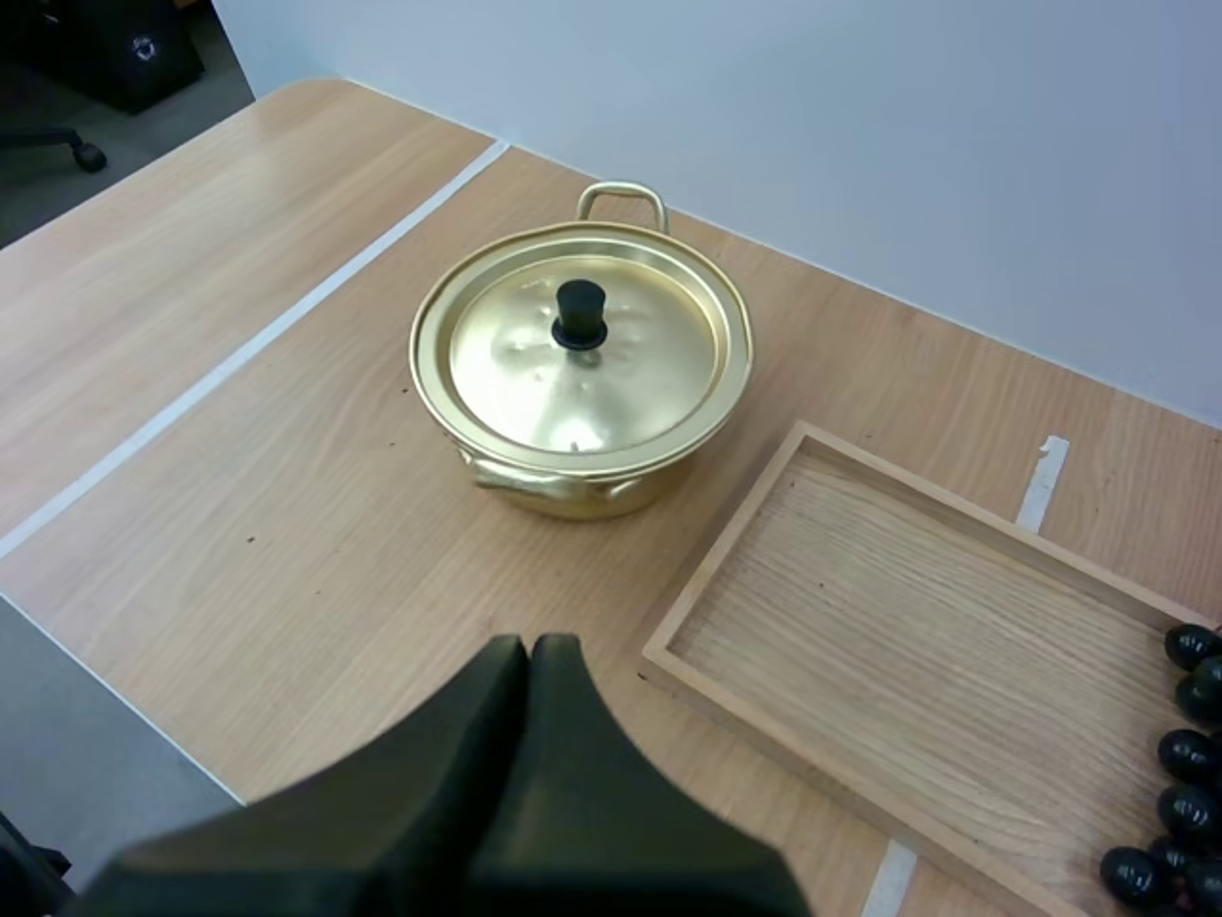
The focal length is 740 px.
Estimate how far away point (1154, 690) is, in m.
0.333
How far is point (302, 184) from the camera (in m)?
0.559
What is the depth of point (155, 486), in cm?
40.5
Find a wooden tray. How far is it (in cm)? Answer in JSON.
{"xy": [896, 631], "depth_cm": 34.9}
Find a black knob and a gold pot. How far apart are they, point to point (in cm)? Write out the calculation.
Black knob: pixel (577, 310), depth ≈ 34.3 cm
Gold pot: pixel (577, 373), depth ≈ 35.1 cm
Gap in the image plane ≈ 2.8 cm
Depth gap = 35.1 - 34.3 = 0.8 cm
Distance = sqrt(gap in the image plane^2 + depth gap^2) = sqrt(2.8^2 + 0.8^2) = 2.9 cm
